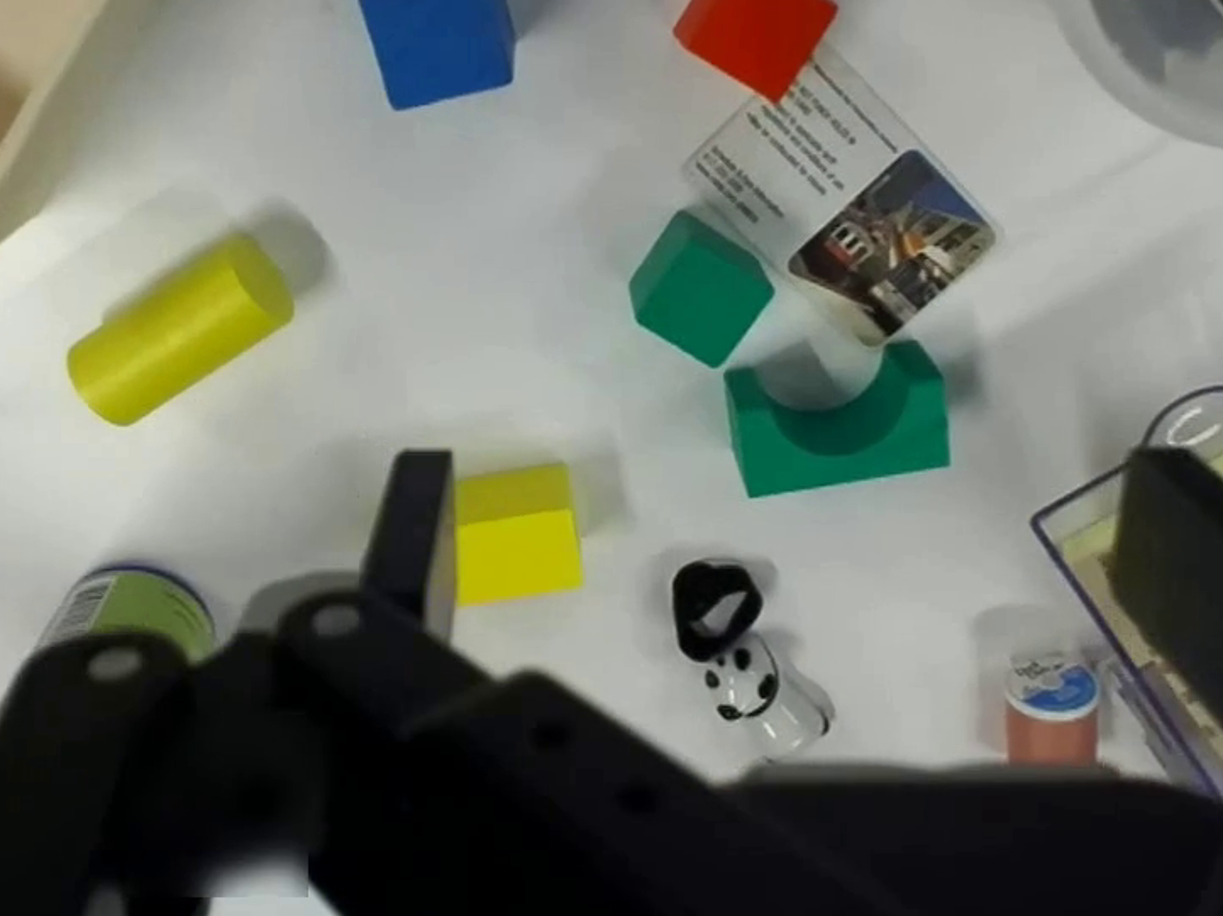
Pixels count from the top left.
Q1. How wide must the gripper open to fit around the yellow cylinder located at column 214, row 310? Roughly is fine.
A1. It measures about 28 mm.

Q2. I want to know how far the yellow cylinder located at column 214, row 310 is from the camera. Roughly is fine.
A2. I'd say 344 mm.

Q3. Which of the small red cube located at column 756, row 19 or the green arched block located at column 808, row 451 is the shorter distance from the camera?
A3. Closer: the small red cube

